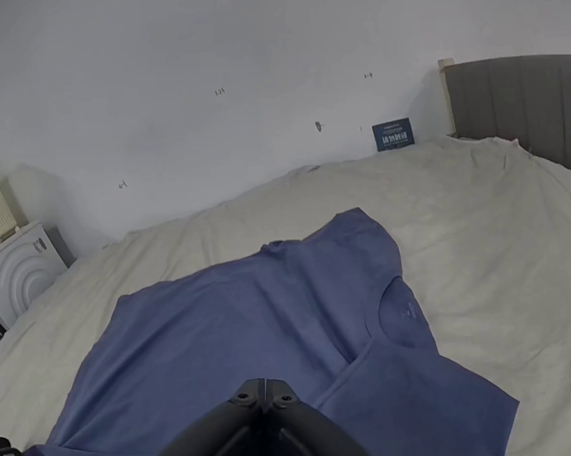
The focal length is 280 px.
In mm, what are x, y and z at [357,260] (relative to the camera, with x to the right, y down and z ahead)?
(119, 51, 450)

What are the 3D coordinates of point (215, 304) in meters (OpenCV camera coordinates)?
(-0.125, 0.136, 0.472)

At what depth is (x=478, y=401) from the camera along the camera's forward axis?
18.4 centimetres

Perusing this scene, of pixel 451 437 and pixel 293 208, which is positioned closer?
pixel 451 437

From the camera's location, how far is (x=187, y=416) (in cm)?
27.8

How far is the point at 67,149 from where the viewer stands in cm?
114.7

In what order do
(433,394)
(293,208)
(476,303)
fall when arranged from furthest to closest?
(293,208)
(476,303)
(433,394)

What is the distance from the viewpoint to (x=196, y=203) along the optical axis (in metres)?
1.270

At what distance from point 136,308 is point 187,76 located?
0.976m

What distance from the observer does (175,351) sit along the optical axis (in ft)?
1.284

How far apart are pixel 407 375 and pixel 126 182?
140.0 cm

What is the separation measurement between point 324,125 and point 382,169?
390mm

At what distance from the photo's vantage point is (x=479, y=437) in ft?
0.508

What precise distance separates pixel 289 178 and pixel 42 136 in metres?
1.390

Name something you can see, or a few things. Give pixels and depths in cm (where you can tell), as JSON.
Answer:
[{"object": "blue short-sleeved shirt", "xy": [243, 340], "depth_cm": 37.5}, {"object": "grey headboard", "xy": [531, 103]}]

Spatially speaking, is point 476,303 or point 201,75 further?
point 201,75

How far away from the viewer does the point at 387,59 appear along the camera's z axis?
3.291 ft

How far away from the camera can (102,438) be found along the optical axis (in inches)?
10.03
